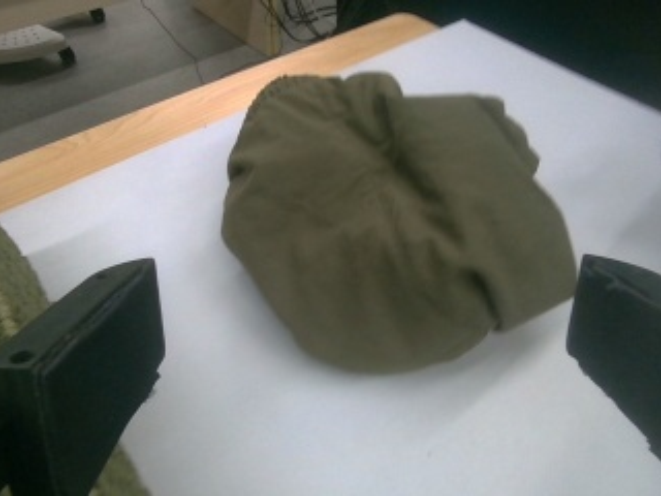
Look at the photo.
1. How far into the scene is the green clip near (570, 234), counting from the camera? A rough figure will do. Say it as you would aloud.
no green clip in view
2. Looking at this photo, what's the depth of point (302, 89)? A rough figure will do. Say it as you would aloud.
twelve inches
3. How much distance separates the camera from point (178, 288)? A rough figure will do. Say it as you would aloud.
twelve inches
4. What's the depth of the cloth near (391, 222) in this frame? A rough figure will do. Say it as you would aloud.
ten inches
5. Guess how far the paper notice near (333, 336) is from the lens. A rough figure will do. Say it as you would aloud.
no paper notice in view
